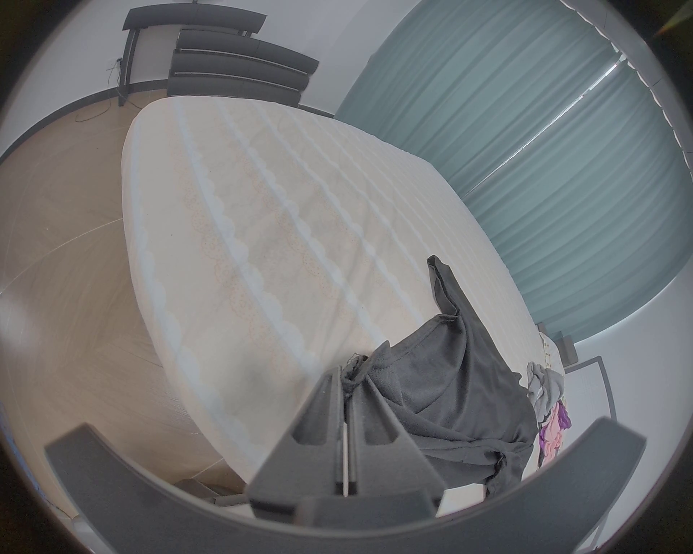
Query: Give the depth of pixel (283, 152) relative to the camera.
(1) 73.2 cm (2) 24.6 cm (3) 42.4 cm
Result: 2
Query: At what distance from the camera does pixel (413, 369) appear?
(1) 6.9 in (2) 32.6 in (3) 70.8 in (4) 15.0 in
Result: 1
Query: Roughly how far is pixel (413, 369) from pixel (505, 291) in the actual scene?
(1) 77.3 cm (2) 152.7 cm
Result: 1
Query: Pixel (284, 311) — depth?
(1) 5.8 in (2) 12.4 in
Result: 1
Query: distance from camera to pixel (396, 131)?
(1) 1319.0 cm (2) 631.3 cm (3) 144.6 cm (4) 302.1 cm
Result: 3
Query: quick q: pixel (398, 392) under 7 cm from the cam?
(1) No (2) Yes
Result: 1
